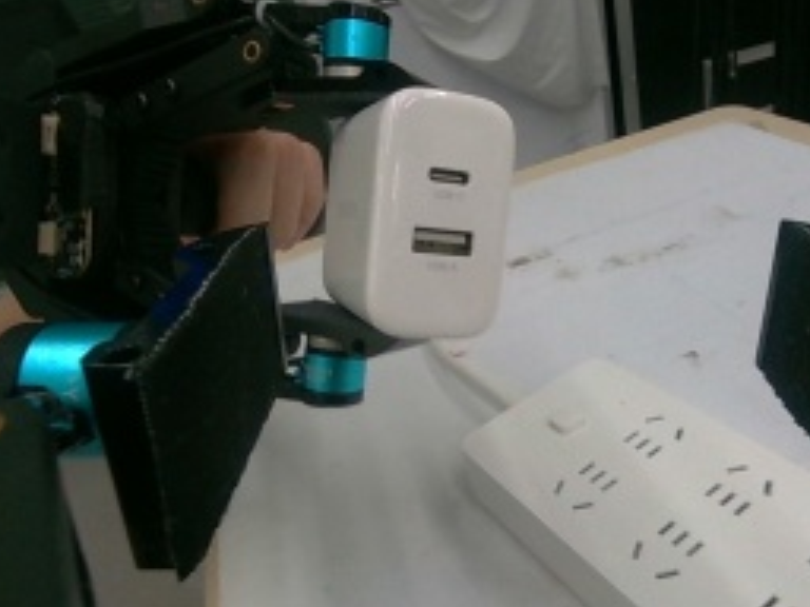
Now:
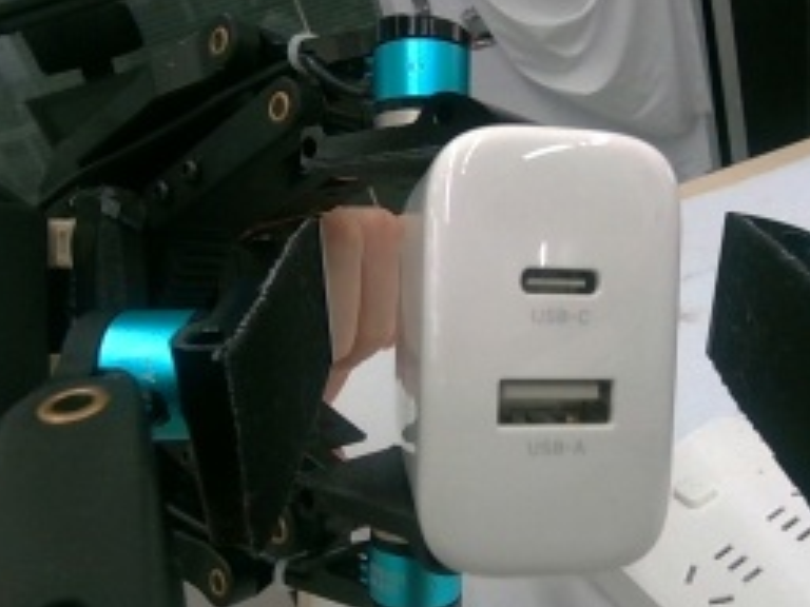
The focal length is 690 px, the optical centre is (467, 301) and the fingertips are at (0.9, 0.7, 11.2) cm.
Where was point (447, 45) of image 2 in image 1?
[376, 26]
